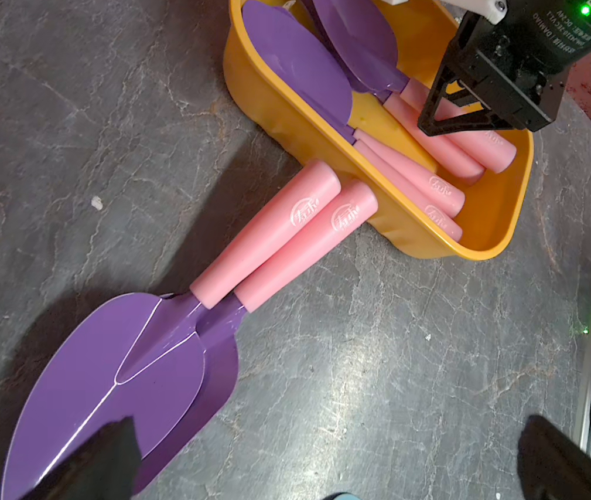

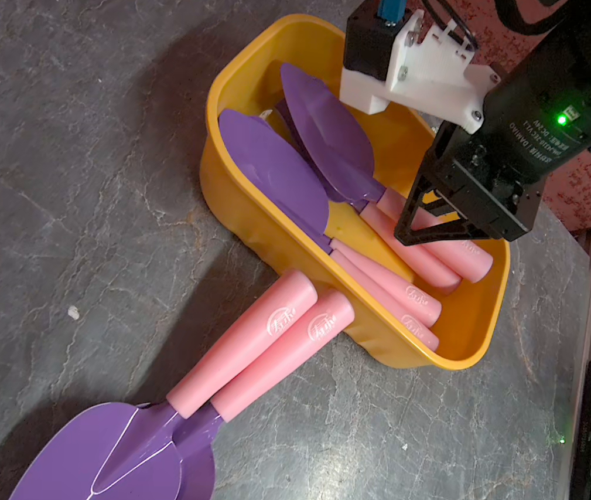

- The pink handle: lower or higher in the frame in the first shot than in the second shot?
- higher
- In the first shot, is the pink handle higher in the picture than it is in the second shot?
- yes
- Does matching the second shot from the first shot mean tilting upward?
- yes
